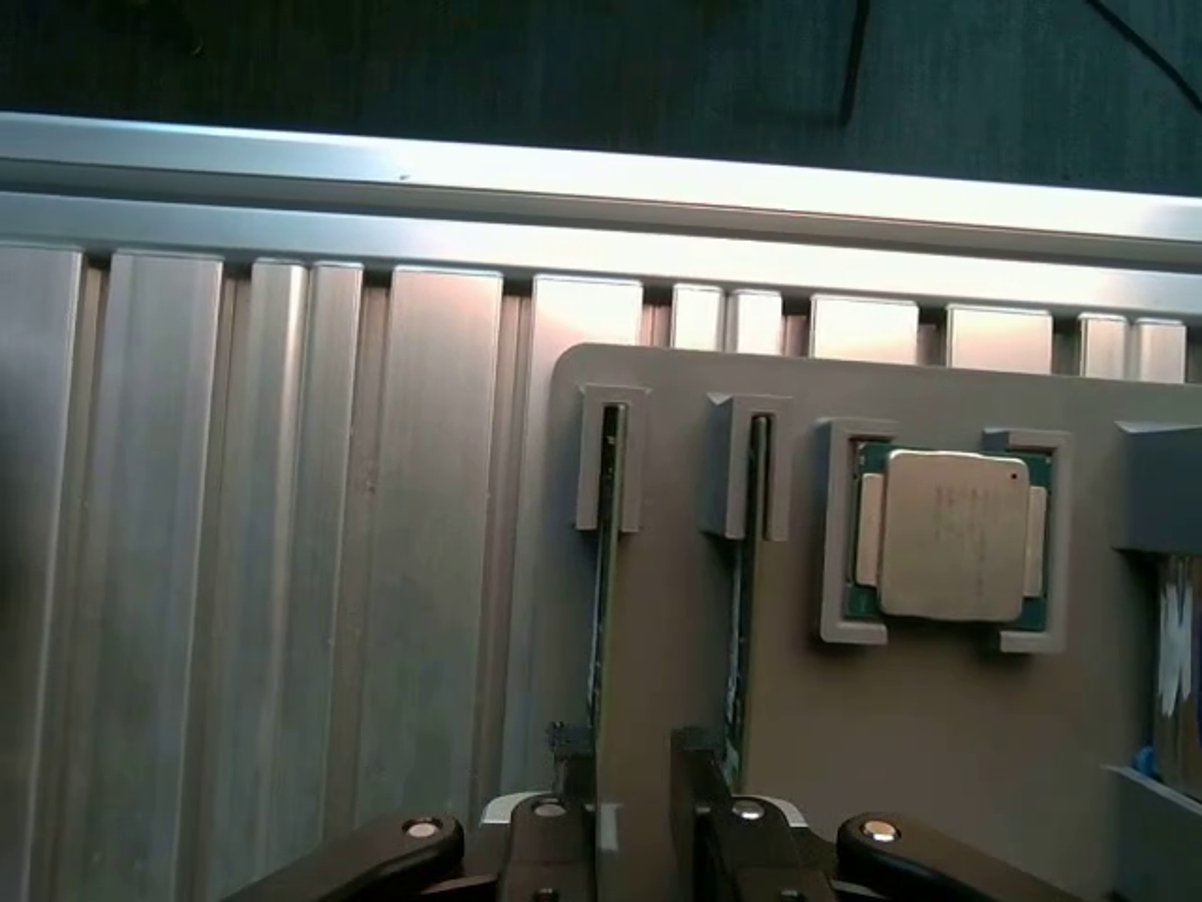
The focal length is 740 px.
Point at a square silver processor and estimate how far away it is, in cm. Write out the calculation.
Position in the image: (953, 530)
Endpoints: (950, 618), (959, 453)
Apparent size = √((959 − 950)² + (618 − 453)²) = 165 px
Physical size ≈ 4.2 cm
Distance from the camera = focal length × physical size / apparent size = 740 × 4.2 / 165 = 18.8 cm
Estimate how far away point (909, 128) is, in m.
1.087
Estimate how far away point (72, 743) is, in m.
0.204
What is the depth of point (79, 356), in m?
0.207
